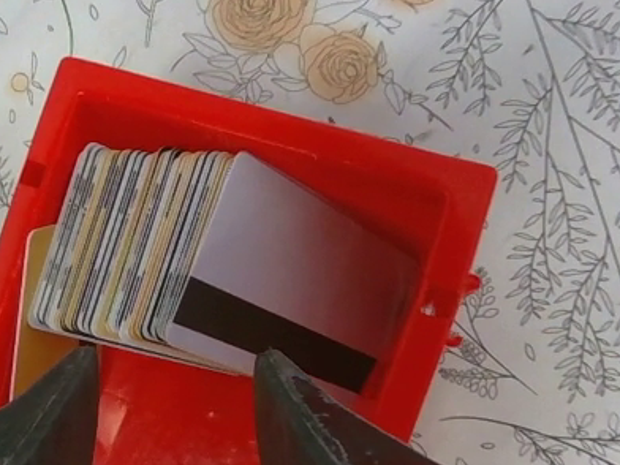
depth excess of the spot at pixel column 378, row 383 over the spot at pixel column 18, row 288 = 40 mm
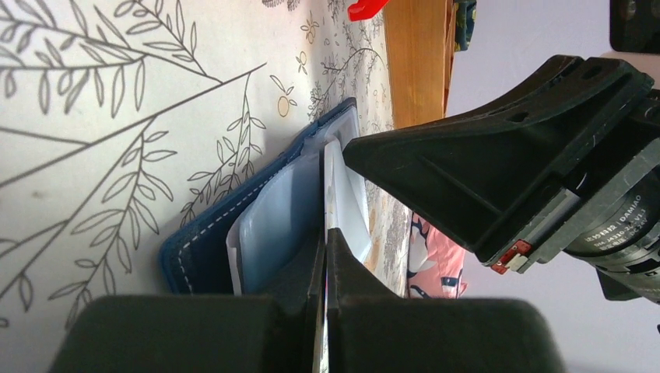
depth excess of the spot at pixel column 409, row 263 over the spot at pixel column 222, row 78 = 441 mm
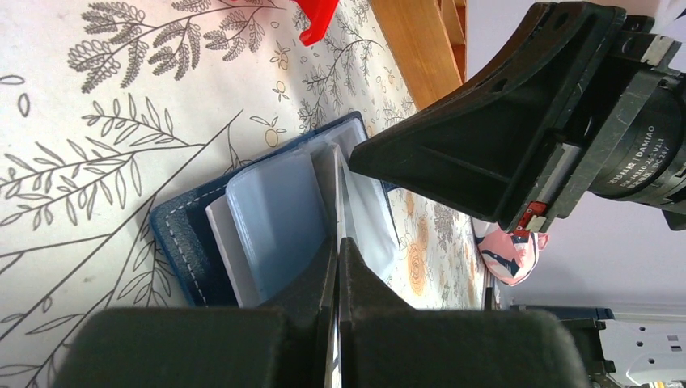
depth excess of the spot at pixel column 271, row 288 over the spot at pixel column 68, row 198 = 38 mm
